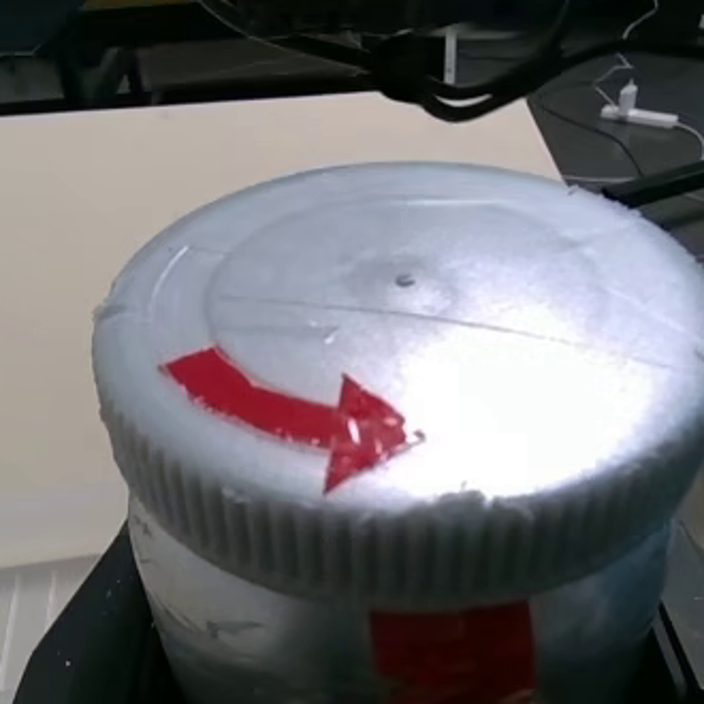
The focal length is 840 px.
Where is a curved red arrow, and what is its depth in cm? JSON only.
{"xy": [361, 429], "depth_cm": 6.5}
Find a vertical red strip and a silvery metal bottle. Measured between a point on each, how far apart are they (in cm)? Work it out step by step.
Vertical red strip: pixel (457, 668), depth ≈ 6.9 cm
Silvery metal bottle: pixel (410, 397), depth ≈ 6.7 cm
Offset in the image plane ≈ 2.2 cm
Depth offset = 6.9 - 6.7 = 0.2 cm
Total distance = √(offset in the image plane² + depth offset²) = √(2.2² + 0.2²) = 2.2 cm
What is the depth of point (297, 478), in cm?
6.1
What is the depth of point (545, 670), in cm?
7.3
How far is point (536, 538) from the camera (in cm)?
6.1
